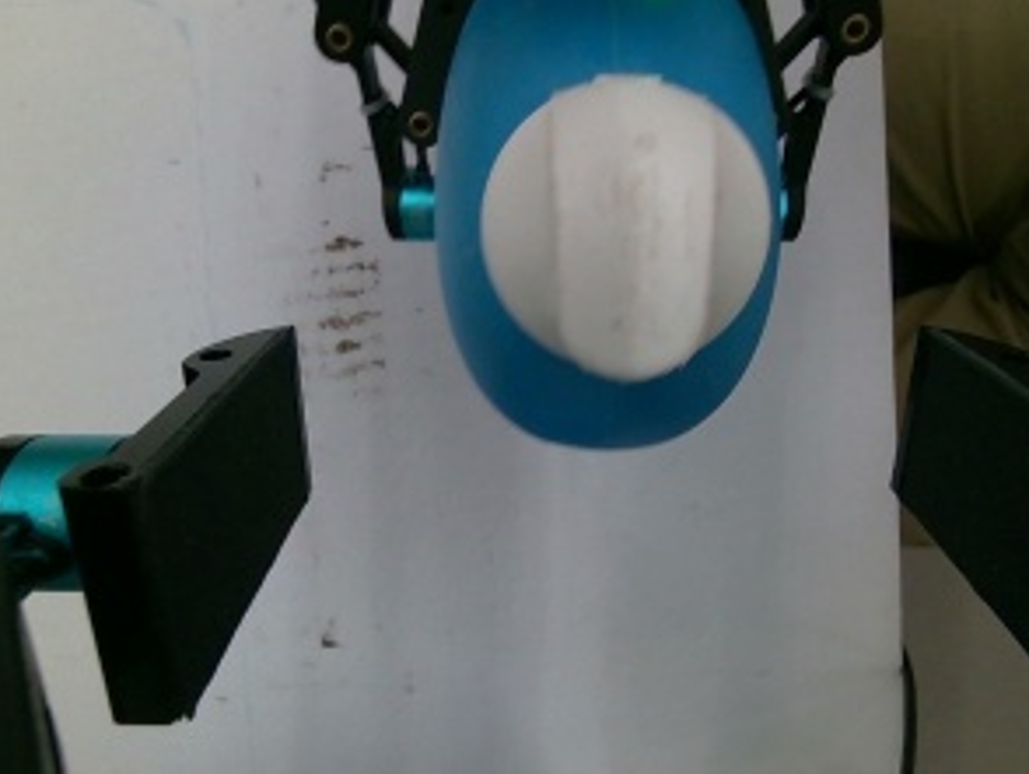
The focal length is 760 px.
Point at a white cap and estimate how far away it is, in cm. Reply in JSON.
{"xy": [631, 211], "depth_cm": 7.9}
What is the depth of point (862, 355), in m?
0.326
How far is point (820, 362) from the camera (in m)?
0.327
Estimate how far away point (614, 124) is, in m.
0.081
